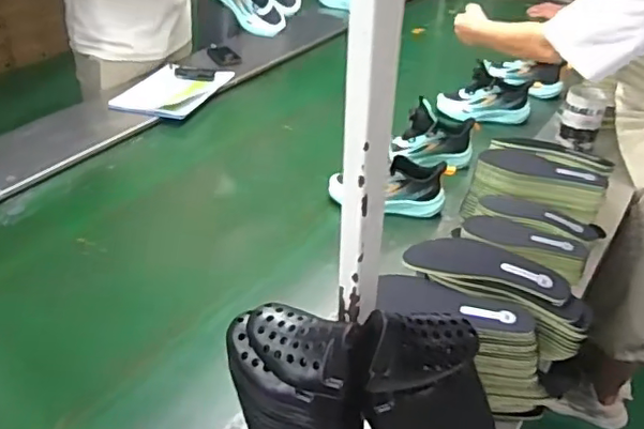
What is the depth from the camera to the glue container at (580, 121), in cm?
132.8
